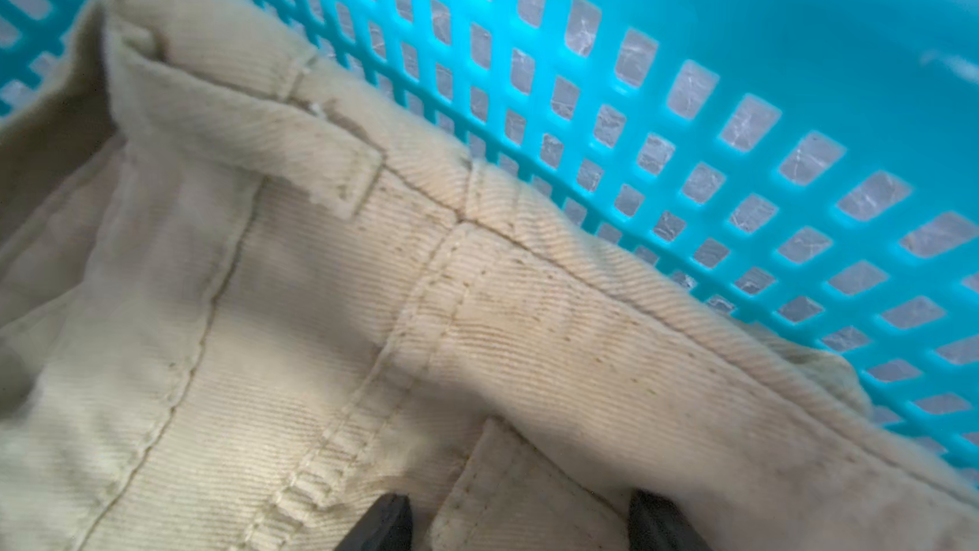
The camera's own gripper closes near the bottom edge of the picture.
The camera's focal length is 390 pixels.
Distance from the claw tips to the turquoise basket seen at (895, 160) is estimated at 9.8 cm.
